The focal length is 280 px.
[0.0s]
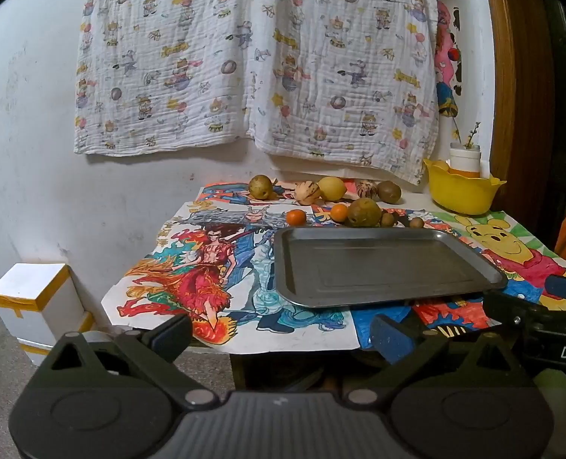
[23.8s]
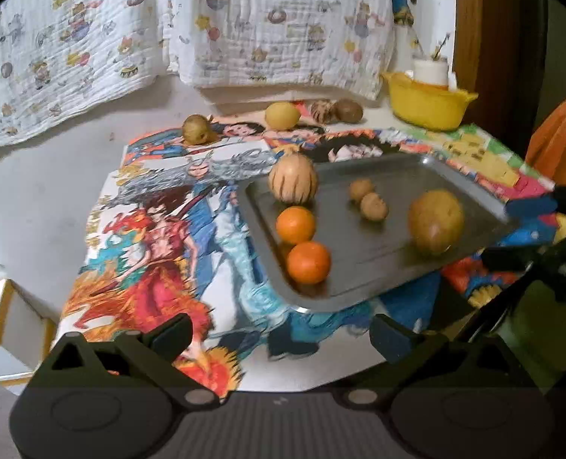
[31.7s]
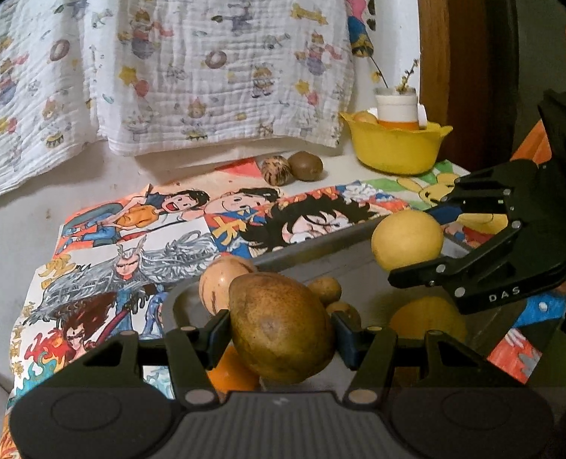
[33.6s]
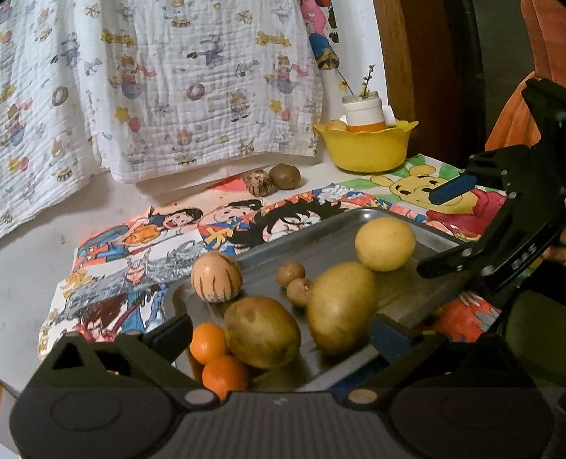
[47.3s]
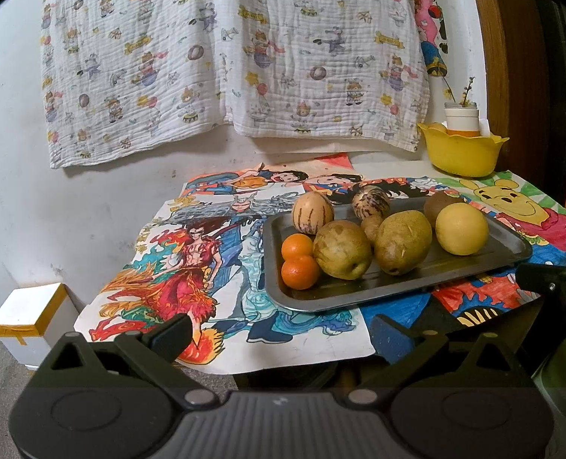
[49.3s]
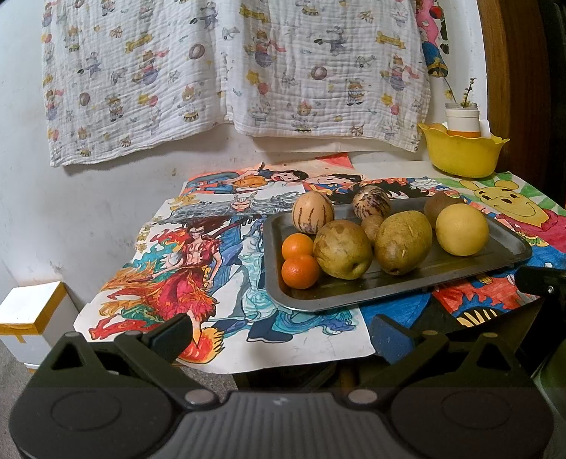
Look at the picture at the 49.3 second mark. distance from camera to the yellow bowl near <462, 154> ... 0.47 metres
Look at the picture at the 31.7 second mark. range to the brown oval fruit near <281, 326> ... 0.12 metres
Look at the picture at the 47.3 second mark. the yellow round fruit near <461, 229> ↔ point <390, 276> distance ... 0.09 metres
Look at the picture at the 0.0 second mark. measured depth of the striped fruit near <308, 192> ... 0.55 metres
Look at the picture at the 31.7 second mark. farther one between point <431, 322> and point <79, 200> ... point <79, 200>
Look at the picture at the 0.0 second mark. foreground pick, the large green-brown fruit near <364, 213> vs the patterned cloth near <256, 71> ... the large green-brown fruit
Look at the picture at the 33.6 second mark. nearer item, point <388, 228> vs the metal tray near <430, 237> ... point <388, 228>
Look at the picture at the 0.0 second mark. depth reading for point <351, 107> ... 0.60 metres
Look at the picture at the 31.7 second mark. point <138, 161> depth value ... 0.41 metres
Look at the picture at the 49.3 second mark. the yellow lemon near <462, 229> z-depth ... 0.24 metres
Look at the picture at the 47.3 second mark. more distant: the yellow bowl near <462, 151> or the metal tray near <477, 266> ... the yellow bowl
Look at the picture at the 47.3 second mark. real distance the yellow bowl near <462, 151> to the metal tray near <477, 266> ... 0.36 metres
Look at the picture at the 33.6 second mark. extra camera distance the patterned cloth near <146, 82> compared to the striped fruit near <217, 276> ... 0.15 metres
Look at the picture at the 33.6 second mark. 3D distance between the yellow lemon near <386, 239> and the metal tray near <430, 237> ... 0.09 metres
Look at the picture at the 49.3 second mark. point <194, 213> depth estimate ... 0.42 metres
